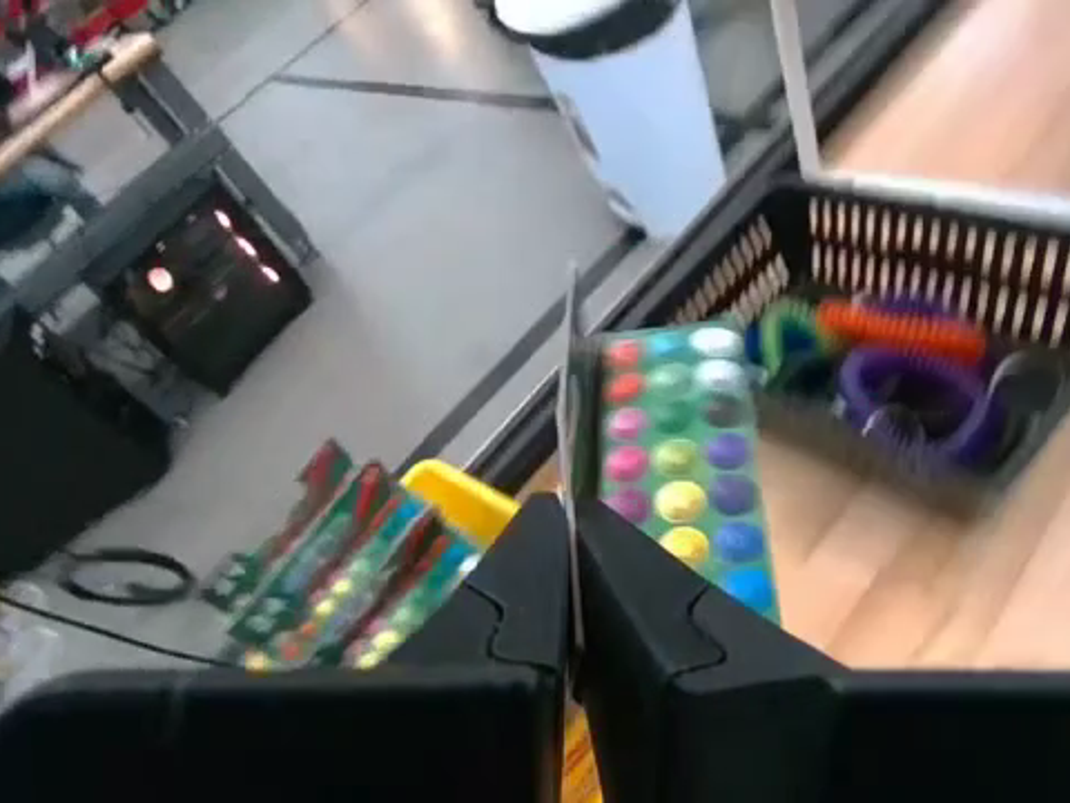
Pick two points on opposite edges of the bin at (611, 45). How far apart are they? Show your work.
Real size ≈ 30.9 cm
Edges: (571, 127), (697, 51)
Size in pixels = sqrt((697 - 571)^2 + (127 - 51)^2) = 147 px
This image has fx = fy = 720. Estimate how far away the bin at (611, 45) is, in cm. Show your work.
Depth = focal length * real size / size in pixels = 720 * 30.9 / 147 = 151.3 cm
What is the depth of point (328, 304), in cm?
236.2
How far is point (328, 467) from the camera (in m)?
0.261
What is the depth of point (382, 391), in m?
1.932
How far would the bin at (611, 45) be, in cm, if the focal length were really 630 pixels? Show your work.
Depth = focal length * real size / size in pixels = 630 * 30.9 / 147 = 132.4 cm
